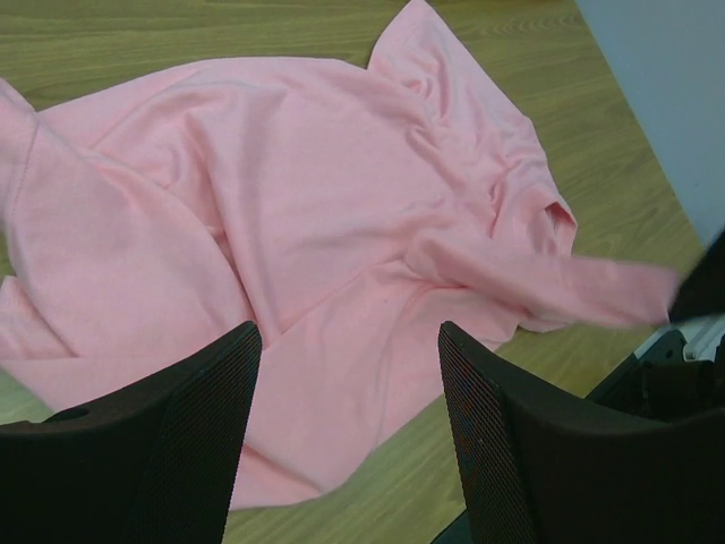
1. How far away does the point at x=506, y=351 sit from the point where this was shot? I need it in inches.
That's 16.1 in.
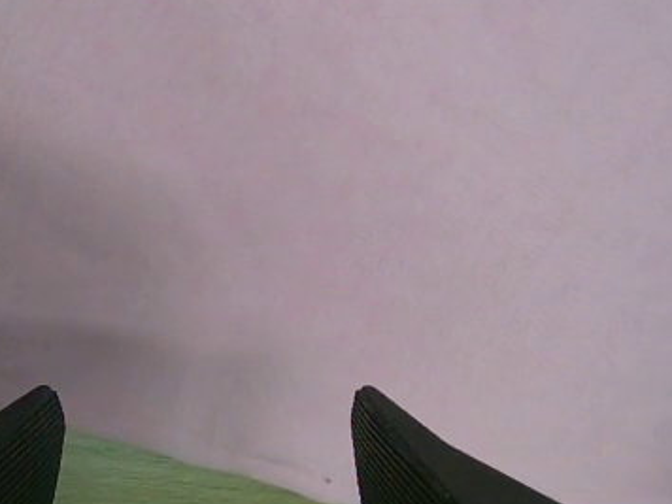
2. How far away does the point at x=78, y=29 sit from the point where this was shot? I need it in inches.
That's 6.1 in.
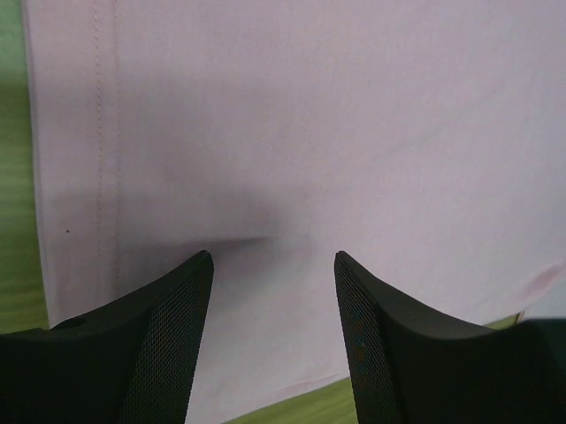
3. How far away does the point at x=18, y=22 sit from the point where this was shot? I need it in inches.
That's 4.0 in.
